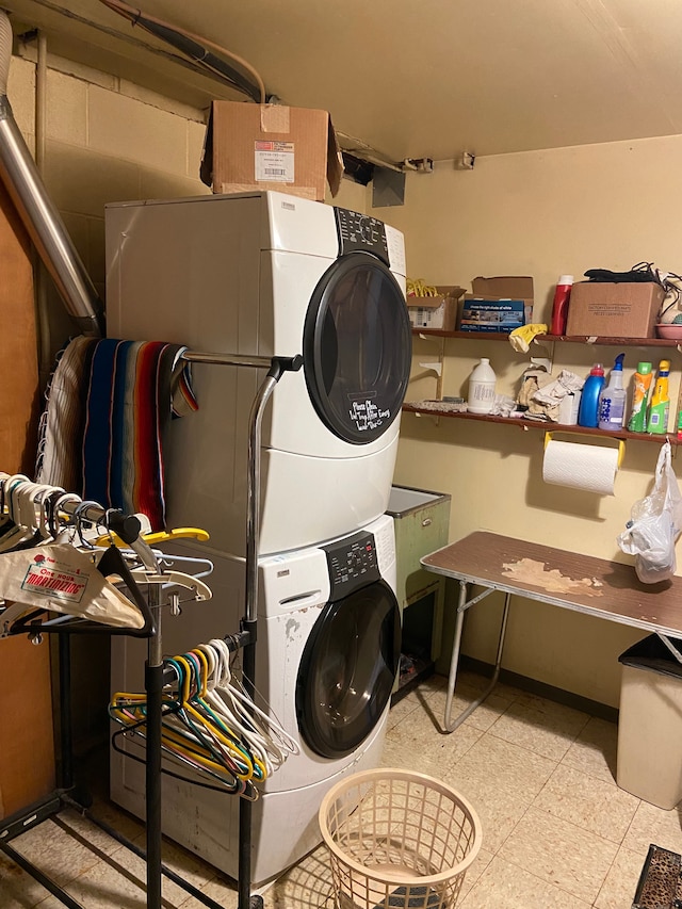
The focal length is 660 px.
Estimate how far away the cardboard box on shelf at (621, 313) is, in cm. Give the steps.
Opposite edges: (568, 306), (661, 309)
True span ≈ 32.6 cm
Span in pixels = √((661 - 568)² + (309 - 306)²) = 93 px
Depth = focal length · true span / span in pixels = 660 · 32.6 / 93 = 231.4 cm
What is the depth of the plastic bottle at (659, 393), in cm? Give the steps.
Opposite edges: (663, 360), (656, 435)
True span ≈ 27.1 cm
Span in pixels = √((663 - 656)² + (435 - 360)²) = 75 px
Depth = focal length · true span / span in pixels = 660 · 27.1 / 75 = 238.5 cm
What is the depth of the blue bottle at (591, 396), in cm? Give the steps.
Opposite edges: (596, 364), (586, 428)
True span ≈ 24.3 cm
Span in pixels = √((596 - 586)² + (428 - 364)²) = 65 px
Depth = focal length · true span / span in pixels = 660 · 24.3 / 65 = 246.7 cm
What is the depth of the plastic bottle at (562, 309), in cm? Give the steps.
Opposite edges: (565, 275), (556, 336)
True span ≈ 23.4 cm
Span in pixels = √((565 - 556)² + (336 - 275)²) = 62 px
Depth = focal length · true span / span in pixels = 660 · 23.4 / 62 = 249.1 cm
